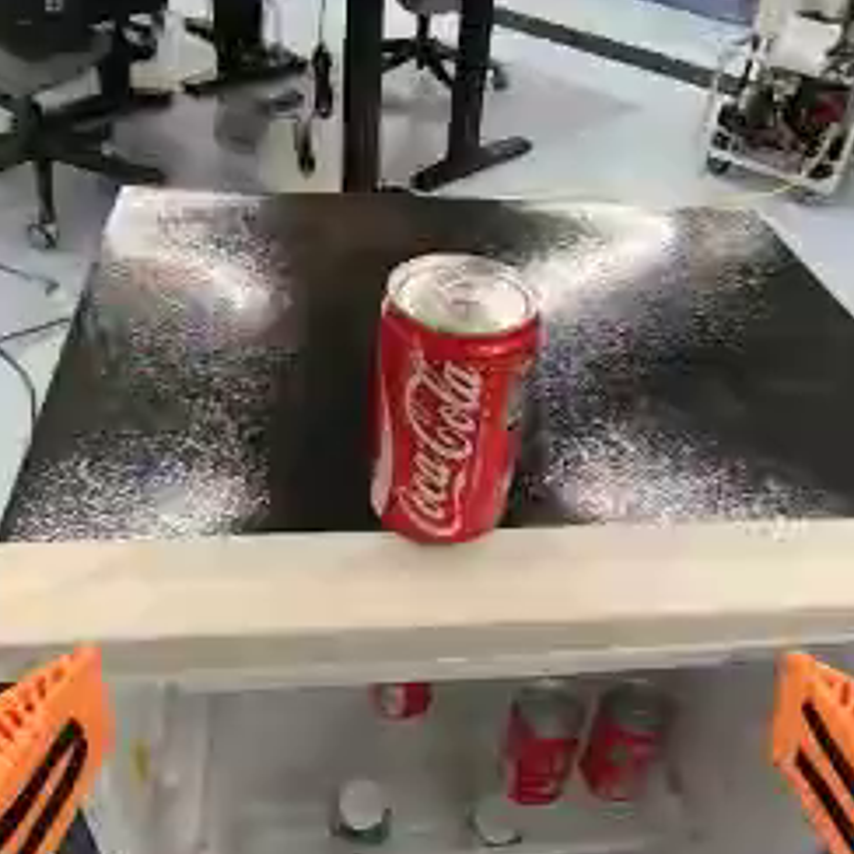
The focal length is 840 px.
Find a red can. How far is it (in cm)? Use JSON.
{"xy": [453, 397], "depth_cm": 29.6}
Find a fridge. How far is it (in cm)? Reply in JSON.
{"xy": [239, 369], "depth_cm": 42.6}
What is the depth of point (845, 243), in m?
2.61
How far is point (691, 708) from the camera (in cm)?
67.4
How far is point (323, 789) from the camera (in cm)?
71.6
